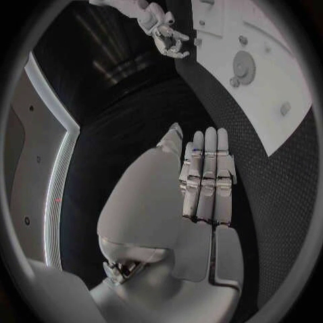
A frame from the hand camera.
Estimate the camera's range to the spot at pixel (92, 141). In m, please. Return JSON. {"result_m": 1.087}
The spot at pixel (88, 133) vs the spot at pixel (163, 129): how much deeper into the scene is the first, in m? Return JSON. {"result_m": 0.397}
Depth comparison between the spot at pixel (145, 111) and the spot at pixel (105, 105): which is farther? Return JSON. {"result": "spot at pixel (105, 105)"}
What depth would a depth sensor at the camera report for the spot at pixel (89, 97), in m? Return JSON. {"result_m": 1.203}
